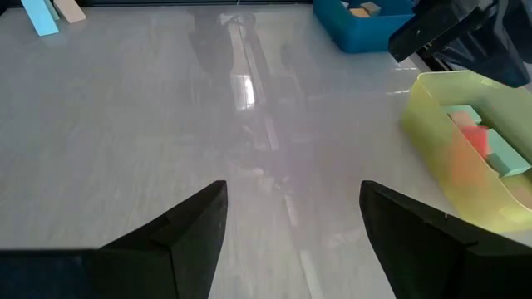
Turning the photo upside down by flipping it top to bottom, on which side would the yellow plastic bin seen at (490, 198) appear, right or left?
right
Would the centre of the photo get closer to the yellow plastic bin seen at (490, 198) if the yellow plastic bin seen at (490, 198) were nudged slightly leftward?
yes
